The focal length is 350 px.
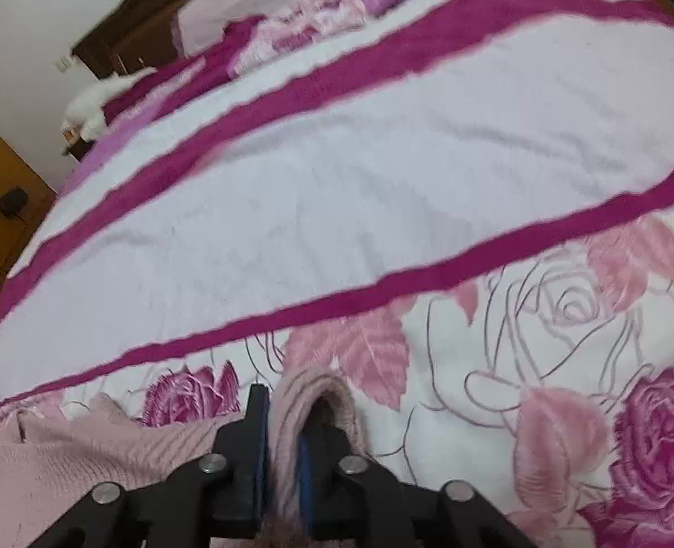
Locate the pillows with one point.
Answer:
[237, 9]

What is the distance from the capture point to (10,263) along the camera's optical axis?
1.464 m

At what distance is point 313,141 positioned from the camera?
26.6cm

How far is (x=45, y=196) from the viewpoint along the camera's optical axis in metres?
1.892

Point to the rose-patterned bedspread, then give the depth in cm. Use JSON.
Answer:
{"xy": [546, 374], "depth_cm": 10.9}

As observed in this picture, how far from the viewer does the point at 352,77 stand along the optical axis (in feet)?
1.063

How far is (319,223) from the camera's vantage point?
0.206m

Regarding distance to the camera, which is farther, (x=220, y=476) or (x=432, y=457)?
(x=432, y=457)

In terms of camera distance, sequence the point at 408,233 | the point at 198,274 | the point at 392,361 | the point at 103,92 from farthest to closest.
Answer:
the point at 103,92 > the point at 198,274 > the point at 408,233 > the point at 392,361

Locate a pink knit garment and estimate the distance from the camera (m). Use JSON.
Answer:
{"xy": [69, 464], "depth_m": 0.139}

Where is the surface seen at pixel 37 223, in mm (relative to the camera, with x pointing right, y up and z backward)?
(-2102, 441, -1772)

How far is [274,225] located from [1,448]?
32.1cm

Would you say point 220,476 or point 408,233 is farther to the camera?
point 408,233

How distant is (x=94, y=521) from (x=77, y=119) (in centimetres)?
224.4

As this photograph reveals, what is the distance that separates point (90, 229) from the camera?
39.9 centimetres

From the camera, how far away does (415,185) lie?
0.636 ft

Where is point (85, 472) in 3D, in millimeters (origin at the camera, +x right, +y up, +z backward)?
(-139, -111, -132)

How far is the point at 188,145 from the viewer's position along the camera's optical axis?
40.9 centimetres

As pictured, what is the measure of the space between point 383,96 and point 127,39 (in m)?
2.015

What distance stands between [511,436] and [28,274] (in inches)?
28.99
